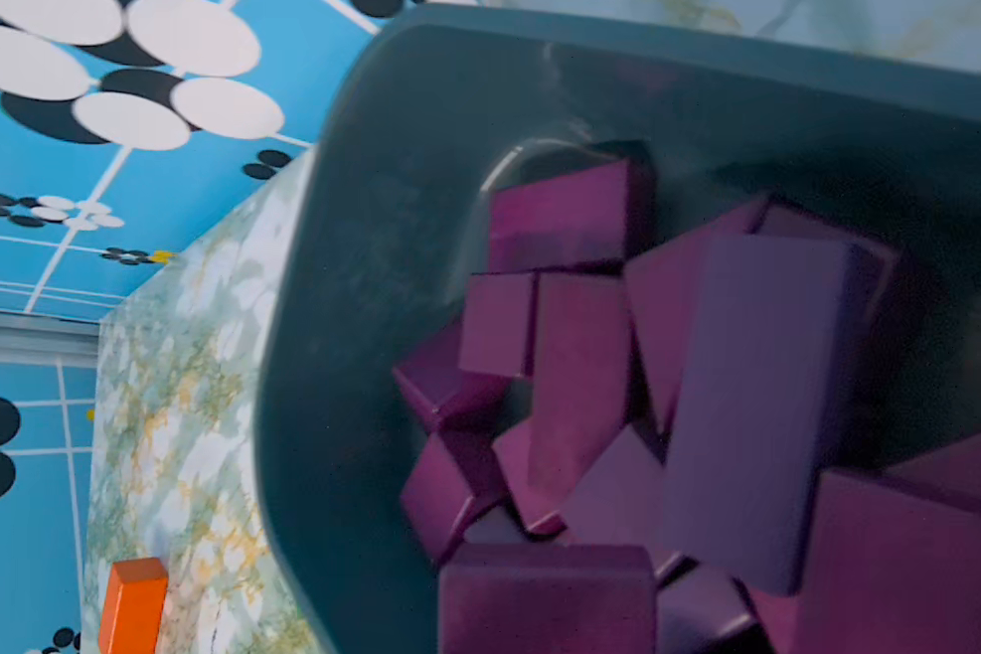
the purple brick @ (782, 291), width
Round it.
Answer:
3 centimeters.
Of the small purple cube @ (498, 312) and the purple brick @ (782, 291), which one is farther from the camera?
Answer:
The small purple cube.
